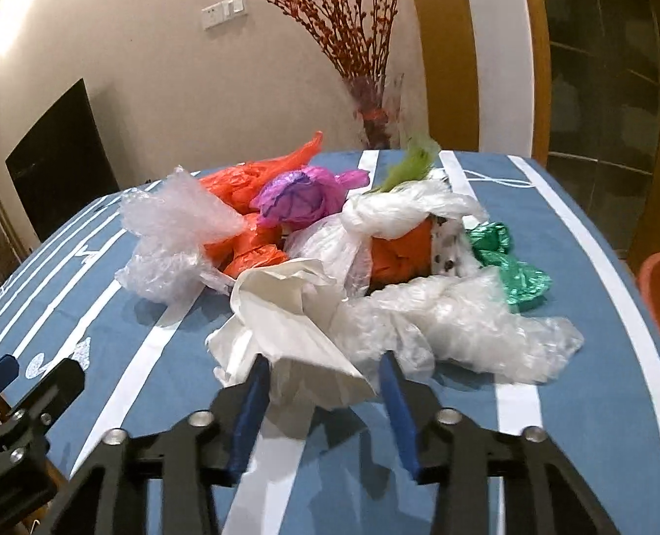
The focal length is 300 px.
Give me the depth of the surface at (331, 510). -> 4.4 in
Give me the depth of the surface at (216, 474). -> 2.3 in
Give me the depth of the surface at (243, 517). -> 4.3 in
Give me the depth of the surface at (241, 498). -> 4.6 in
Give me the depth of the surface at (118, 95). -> 36.2 in
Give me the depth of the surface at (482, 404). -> 5.6 in
